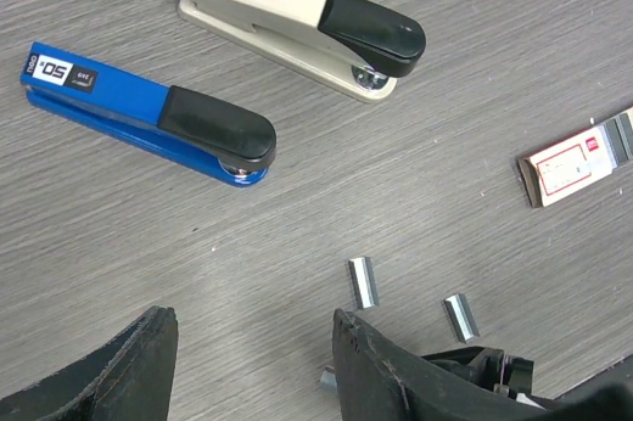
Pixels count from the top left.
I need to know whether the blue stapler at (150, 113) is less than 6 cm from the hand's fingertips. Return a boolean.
false
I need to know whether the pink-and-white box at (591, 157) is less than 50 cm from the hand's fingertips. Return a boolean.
true
